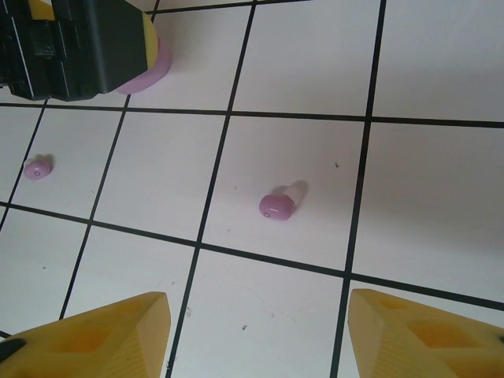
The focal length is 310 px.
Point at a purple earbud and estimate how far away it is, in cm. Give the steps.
Pixel: (276, 206)
Opposite edges: (261, 213), (302, 197)
Size in pixels = sqrt((302 - 261)^2 + (213 - 197)^2) = 44 px
True size ≈ 2.9 cm
Distance = focal length * true size / size in pixels = 310 * 2.9 / 44 = 20.4 cm
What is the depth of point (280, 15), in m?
0.243
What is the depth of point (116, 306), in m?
0.079
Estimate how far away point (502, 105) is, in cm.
17.9
